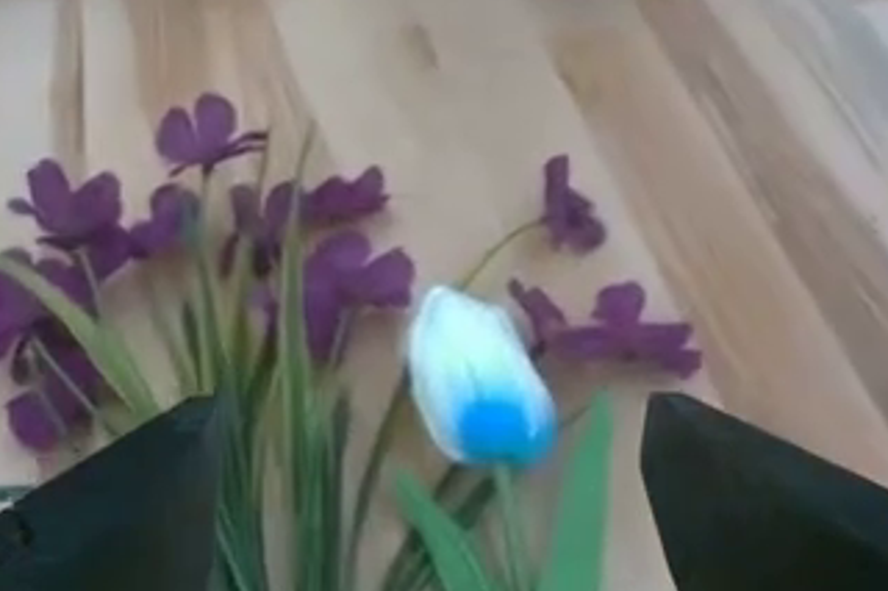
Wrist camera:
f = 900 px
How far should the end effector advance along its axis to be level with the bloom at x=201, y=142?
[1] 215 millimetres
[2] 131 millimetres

1

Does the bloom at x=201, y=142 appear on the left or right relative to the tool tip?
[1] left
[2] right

1

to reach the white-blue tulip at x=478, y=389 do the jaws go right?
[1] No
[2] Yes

2

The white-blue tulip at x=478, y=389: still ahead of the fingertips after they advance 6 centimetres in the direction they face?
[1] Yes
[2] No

1

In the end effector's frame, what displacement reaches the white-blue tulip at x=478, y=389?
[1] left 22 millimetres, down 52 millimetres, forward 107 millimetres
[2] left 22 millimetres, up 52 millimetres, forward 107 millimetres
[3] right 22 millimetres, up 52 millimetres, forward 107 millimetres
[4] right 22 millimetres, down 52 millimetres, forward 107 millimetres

4

